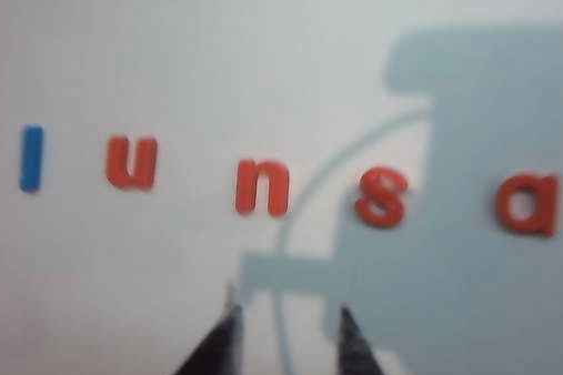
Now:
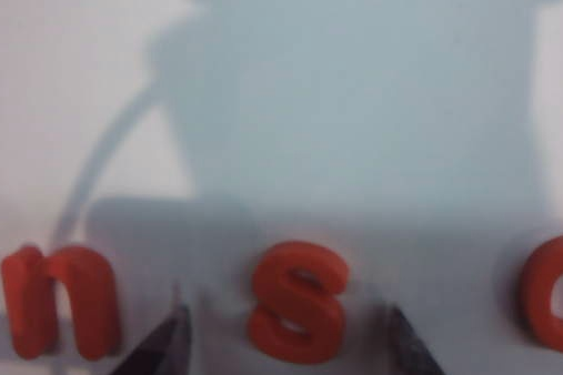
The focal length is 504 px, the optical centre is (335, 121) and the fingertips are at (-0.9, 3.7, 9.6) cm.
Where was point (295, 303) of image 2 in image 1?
[381, 193]
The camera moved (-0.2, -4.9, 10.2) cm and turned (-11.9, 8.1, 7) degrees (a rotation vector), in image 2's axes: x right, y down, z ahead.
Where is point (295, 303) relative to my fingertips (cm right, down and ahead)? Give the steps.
Same point in image 1: (381, 193)
Lens distortion: small
With the camera's turn undone = (381, 193) rotated by (11.9, -8.1, -7) degrees = (311, 86)
Shift in y = 86 − 303 = -217 px
Pixels from centre = 86 − 121 = -35 px
Depth = (focal length × move down − pixels from centre × move ahead) ÷ shift = (504 × (-4.9) − (-35) × 10.2) ÷ (-217) = (-2469.6 − (-357)) ÷ (-217) = -2112.6 ÷ (-217) = 9.7 cm
Right of the camera = (x − centre x) × depth ÷ focal length = (295 − 335) × 9.7 ÷ 504 = -0.8 cm
Down from the camera = (y − centre y) × depth ÷ focal length = (303 − 121) × 9.7 ÷ 504 = 3.5 cm
Offset = (right, down, depth) − fingertips = (-0.8, 3.5, 9.7) − (-0.9, 3.7, 9.6) = (0.1, -0.2, 0.1) cm
Between the fingers? yes
